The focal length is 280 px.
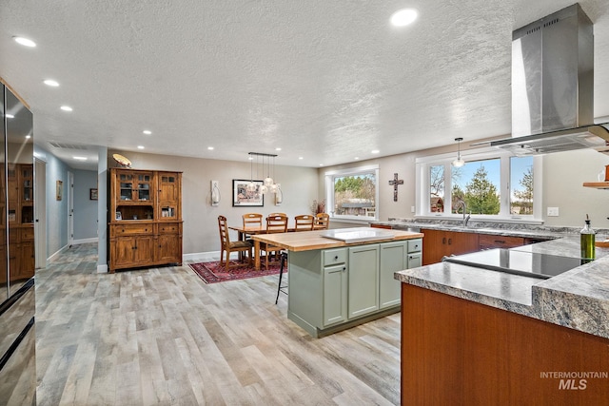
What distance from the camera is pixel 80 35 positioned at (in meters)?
1.73

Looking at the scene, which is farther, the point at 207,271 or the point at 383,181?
the point at 383,181

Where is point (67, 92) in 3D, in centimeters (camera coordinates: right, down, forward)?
(-226, -105, 263)

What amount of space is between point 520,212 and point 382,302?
276cm

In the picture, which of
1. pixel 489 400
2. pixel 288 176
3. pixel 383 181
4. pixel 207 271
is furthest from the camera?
pixel 288 176

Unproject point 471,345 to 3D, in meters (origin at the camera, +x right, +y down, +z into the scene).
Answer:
(0.70, 0.60, 1.16)

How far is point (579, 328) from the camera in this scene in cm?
86

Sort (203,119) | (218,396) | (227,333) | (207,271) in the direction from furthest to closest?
(207,271)
(203,119)
(227,333)
(218,396)

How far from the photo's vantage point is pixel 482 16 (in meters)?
1.55

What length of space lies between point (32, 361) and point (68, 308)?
241cm

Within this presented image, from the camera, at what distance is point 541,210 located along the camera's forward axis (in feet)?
12.6

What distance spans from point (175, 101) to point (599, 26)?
332 cm

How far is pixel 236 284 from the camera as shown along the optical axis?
4.33 m

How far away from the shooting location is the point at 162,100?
2.83 metres

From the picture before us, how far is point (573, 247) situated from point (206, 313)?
139 inches

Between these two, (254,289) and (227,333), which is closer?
(227,333)

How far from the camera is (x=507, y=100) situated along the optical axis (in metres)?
2.80

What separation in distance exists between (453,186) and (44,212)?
7.80 metres

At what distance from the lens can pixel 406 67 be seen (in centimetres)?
213

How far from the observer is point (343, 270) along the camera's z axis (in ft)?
9.06

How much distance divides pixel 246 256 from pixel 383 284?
4.09 metres

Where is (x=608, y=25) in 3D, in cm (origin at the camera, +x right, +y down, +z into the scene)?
(180, -105, 163)
